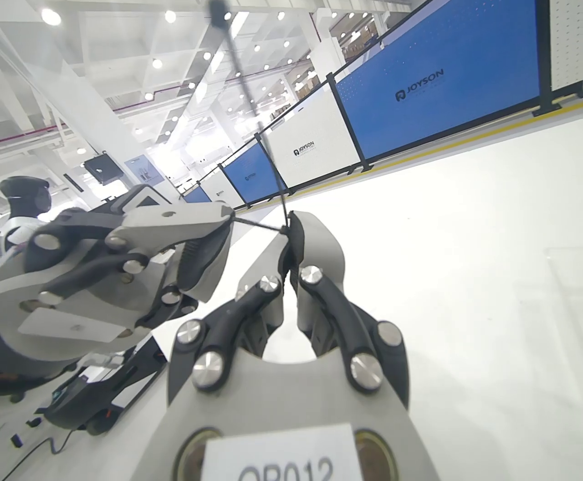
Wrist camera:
> In three-dimensional space, how far apart are the surface at column 411, row 143 and the surface at column 71, row 177, in cm? No need to be exact. Write numbers in words.
Seven hundred thirty-six centimetres
> what depth is the surface at column 411, row 143 at
Give it in cm. No need to be exact. Write numbers in words.
Two hundred twenty-two centimetres
> I'd like to know which is nearer the camera: the surface at column 109, row 156 or the surface at column 227, row 115.
The surface at column 109, row 156
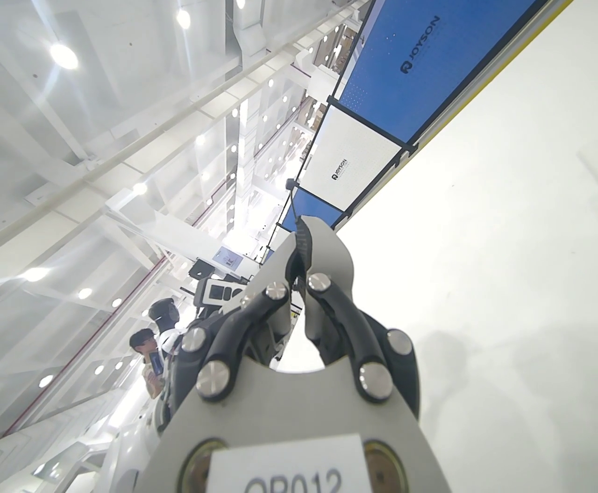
> In three-dimensional space, how far apart are the surface at column 217, row 126 and the surface at column 438, row 106, in cm? No need to be exact. Write numbers in words.
Seven hundred seventy-eight centimetres
> what depth is the surface at column 468, row 401 at
Give it in cm. No need to be exact. Write numbers in words.
Fifteen centimetres
> I'd like to know which is nearer the camera: the surface at column 387, row 19 or the surface at column 217, row 126.
The surface at column 387, row 19
